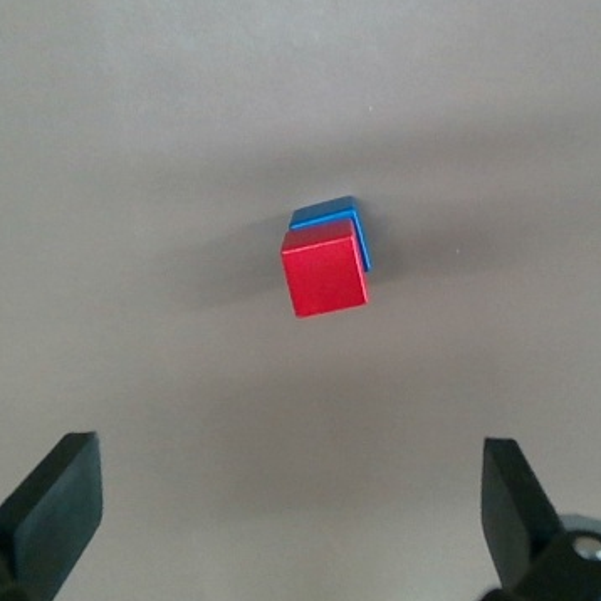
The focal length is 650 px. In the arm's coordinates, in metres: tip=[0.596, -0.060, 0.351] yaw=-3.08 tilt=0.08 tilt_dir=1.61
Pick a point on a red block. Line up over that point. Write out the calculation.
Red block: pixel (323, 254)
Spot straight below the gripper: (321, 211)
Error right in the picture ≈ 0.002 m
Error up in the picture ≈ -0.018 m
Picture right, in the arm's axes = (cos(yaw), sin(yaw)) = (cos(-3.08), sin(-3.08)) = (-0.998, -0.062)
Picture up, in the arm's axes = (-sin(yaw), cos(yaw)) = (0.062, -0.998)
Move = error right * picture right + error up * picture up = 0.002 * (-0.998, -0.062) + (-0.018) * (0.062, -0.998) = (-0.003, 0.018) m
Target = tip + move = (0.596, -0.060) + (-0.003, 0.018) = (0.593, -0.042) m
Length of the move = sqrt((-0.003)^2 + 0.018^2) = 0.018 m
Already lined up (within 0.02 m)? 0.018 < 0.02, so yes
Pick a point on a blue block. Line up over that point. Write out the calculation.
Blue block: pixel (333, 210)
Spot straight below the gripper: (321, 211)
Error right in the picture ≈ 0.008 m
Error up in the picture ≈ 0.001 m
Picture right, in the arm's axes = (cos(yaw), sin(yaw)) = (cos(-3.08), sin(-3.08)) = (-0.998, -0.062)
Picture up, in the arm's axes = (-sin(yaw), cos(yaw)) = (0.062, -0.998)
Move = error right * picture right + error up * picture up = 0.008 * (-0.998, -0.062) + 0.001 * (0.062, -0.998) = (-0.008, -0.001) m
Target = tip + move = (0.596, -0.060) + (-0.008, -0.001) = (0.588, -0.061) m
Length of the move = sqrt((-0.008)^2 + (-0.001)^2) = 0.008 m
Already lined up (within 0.02 m)? 0.008 < 0.02, so yes
